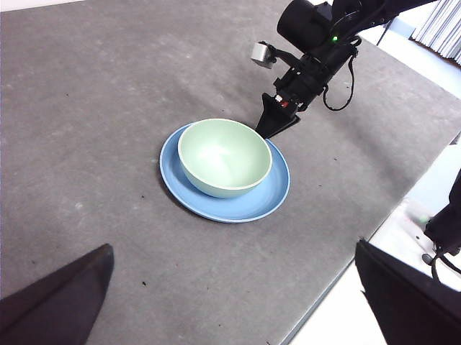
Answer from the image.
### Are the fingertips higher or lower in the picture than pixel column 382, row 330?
In the picture, the fingertips appear higher than pixel column 382, row 330.

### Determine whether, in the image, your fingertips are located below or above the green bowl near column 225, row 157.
The fingertips appear below the green bowl near column 225, row 157 in the image.

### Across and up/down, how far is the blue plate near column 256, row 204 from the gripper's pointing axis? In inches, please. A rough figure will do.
You'd move 1 in right and 6 in down.

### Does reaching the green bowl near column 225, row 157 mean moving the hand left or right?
It's left for the green bowl near column 225, row 157.

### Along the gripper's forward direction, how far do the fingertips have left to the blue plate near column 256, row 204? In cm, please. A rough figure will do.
About 33 cm, forward only.

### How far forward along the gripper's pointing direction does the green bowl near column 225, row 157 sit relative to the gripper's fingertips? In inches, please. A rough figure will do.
Around 15 in to go.

